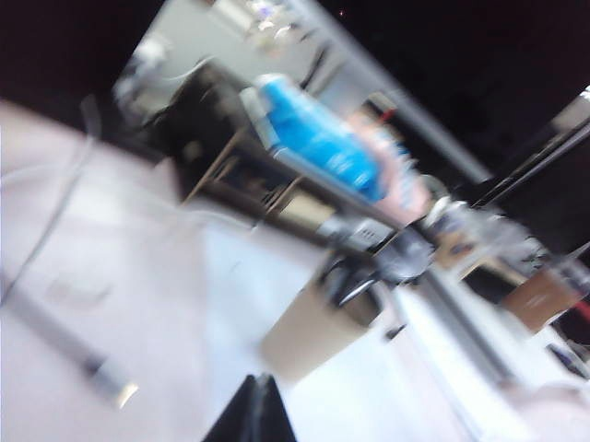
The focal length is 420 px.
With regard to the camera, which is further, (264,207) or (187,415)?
(264,207)

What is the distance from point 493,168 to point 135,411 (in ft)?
2.299

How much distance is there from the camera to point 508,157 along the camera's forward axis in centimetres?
75.2

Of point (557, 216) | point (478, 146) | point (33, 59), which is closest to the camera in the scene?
point (33, 59)

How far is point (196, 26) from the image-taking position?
0.586 metres

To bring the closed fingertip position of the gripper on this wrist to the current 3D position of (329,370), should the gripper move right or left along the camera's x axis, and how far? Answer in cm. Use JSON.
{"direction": "right", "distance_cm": 3.8}

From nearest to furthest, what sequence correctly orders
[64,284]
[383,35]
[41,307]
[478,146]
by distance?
[41,307], [64,284], [383,35], [478,146]

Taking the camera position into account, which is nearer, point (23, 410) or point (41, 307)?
point (23, 410)

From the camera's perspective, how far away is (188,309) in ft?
1.241

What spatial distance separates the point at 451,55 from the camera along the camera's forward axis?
1.848 ft

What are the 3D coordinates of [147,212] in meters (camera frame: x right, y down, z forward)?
(-0.164, -0.010, 0.441)

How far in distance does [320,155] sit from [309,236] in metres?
0.201

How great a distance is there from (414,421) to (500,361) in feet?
1.141

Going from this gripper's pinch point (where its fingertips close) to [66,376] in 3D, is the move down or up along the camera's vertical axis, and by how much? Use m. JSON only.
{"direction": "down", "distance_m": 0.058}

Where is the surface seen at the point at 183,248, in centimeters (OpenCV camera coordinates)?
(-12.5, 2.8, 43.9)

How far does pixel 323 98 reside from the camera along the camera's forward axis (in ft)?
2.160

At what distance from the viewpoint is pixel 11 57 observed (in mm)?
336

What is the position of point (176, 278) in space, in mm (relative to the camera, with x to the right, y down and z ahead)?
(-120, 54, 397)

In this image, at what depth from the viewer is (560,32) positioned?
23.65 inches

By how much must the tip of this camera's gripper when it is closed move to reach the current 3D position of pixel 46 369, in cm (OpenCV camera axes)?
(-14.7, 5.2, 16.2)

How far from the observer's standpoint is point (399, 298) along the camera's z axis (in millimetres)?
778

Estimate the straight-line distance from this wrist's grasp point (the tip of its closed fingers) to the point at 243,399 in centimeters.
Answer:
1.0

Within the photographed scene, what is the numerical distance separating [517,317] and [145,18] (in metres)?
0.933

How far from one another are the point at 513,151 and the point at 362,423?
1.826 feet

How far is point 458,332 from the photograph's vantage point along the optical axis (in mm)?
840

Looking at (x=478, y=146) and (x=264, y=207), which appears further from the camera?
(x=478, y=146)

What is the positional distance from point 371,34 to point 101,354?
1.440ft
